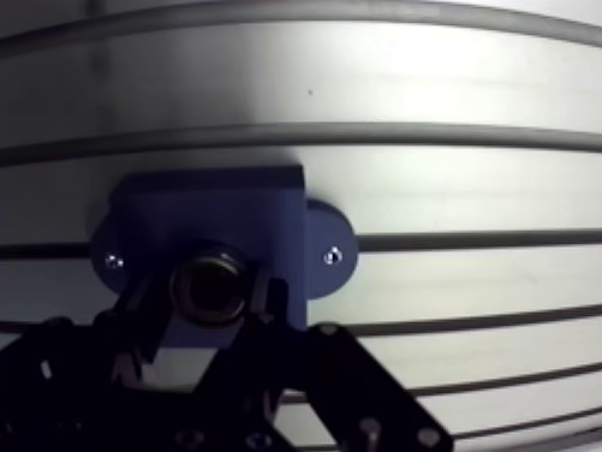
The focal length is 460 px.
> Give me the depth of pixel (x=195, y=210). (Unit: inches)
Around 6.6 in.
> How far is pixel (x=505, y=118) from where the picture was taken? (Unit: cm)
Around 17.7 cm.
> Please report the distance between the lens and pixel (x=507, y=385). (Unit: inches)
Around 10.0 in.
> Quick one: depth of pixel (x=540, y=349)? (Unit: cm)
Around 23.8 cm.
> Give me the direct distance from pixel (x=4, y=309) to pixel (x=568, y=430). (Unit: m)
Around 0.392 m.
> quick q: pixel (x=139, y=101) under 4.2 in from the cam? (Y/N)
N.
